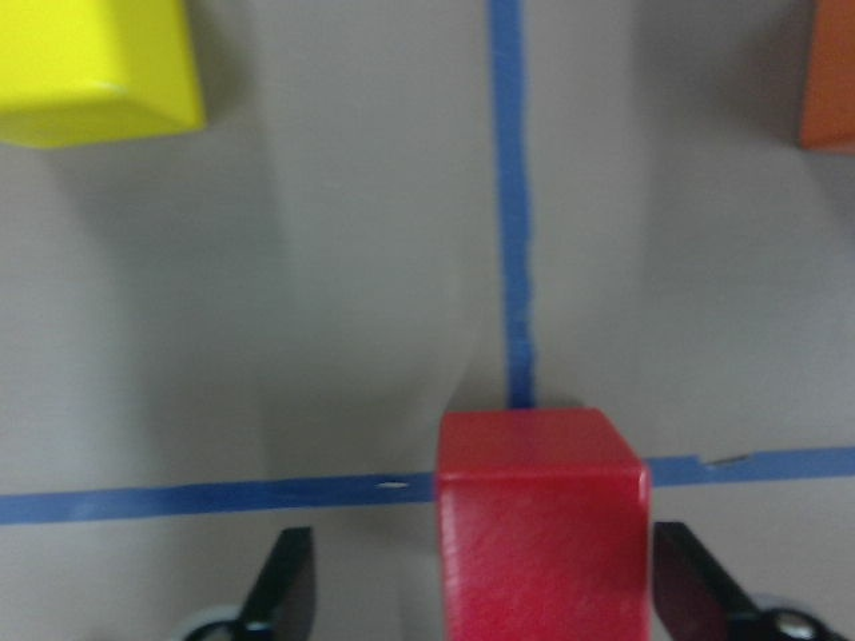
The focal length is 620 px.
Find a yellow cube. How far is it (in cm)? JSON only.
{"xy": [94, 70], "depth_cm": 12.4}
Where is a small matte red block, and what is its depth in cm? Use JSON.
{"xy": [544, 490], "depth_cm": 14.3}
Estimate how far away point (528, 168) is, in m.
0.18
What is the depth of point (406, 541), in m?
0.20
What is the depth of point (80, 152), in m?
0.17
